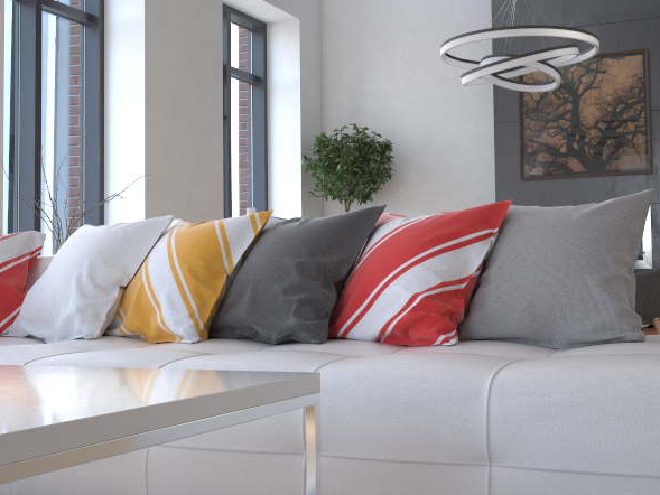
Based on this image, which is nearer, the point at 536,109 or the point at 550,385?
the point at 550,385

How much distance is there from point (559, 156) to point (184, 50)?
3088mm

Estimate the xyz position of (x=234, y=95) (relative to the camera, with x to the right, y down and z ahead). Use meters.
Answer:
(-0.84, -1.34, 8.79)

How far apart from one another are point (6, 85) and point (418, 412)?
4992 millimetres

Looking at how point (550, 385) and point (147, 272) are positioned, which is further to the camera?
point (147, 272)

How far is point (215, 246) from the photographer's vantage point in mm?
3082

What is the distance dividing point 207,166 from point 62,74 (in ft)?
4.21

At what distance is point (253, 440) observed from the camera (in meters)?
2.20

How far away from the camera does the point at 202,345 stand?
287 centimetres

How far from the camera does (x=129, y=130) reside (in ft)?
22.5

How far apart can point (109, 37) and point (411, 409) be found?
551 centimetres

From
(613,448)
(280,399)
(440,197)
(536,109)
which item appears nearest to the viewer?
(280,399)

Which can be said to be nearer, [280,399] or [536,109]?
[280,399]

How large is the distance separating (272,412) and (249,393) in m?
0.08

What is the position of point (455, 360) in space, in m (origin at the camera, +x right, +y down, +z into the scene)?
(0.28, 0.25, 2.17)

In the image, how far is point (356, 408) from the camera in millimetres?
2103

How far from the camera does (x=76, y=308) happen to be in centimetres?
315

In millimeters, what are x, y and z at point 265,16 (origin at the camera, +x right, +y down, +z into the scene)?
(-576, -2057, 8823)

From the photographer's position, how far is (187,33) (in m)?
7.31

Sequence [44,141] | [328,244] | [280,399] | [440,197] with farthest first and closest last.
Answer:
[440,197], [44,141], [328,244], [280,399]

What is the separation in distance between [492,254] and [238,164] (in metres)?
6.22

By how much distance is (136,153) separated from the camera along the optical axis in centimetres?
684

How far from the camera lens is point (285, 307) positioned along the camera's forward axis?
2.85 m
